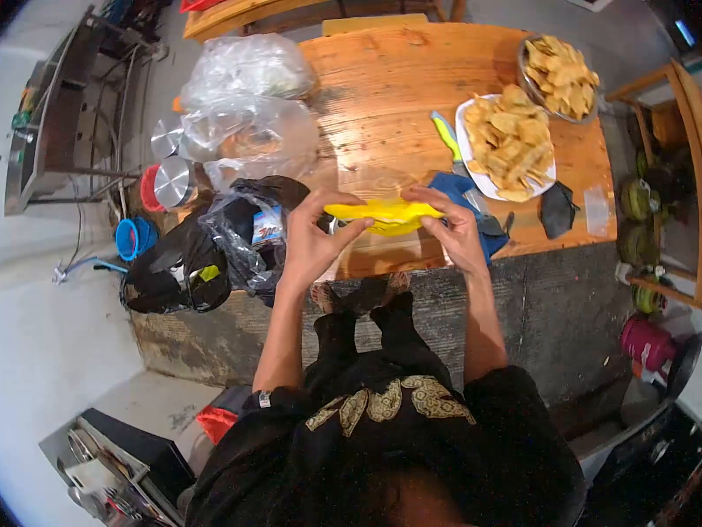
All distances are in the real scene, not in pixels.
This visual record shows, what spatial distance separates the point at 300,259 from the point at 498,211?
42.8cm

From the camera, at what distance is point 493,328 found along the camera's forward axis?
0.348 m

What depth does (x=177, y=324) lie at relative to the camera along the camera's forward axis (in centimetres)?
152.1

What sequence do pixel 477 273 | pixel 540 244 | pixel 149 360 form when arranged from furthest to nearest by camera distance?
pixel 149 360 → pixel 540 244 → pixel 477 273

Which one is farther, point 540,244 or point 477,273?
point 540,244

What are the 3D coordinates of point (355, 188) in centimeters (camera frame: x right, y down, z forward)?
(1.0, -15.5, 54.2)

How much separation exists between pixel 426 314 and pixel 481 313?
97.7cm

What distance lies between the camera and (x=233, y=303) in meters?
1.381

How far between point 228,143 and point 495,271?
1.268 m

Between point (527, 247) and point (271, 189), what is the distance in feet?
1.710

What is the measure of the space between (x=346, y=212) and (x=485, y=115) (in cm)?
37.9

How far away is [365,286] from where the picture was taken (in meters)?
1.289

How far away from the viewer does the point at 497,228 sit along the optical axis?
49.6 centimetres

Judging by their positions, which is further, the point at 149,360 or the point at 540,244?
the point at 149,360

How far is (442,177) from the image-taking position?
485 mm

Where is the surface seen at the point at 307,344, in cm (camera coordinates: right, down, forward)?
(-24.8, 46.3, 147.8)

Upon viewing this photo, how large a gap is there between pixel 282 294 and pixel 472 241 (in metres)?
0.252

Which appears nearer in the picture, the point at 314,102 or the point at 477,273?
the point at 477,273

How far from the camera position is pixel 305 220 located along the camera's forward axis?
0.963 feet

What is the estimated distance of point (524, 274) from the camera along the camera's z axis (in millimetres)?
1205

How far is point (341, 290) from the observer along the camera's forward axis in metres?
1.288

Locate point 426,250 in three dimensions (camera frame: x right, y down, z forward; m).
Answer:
(0.160, -0.028, 0.558)

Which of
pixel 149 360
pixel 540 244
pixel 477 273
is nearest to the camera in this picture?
pixel 477 273
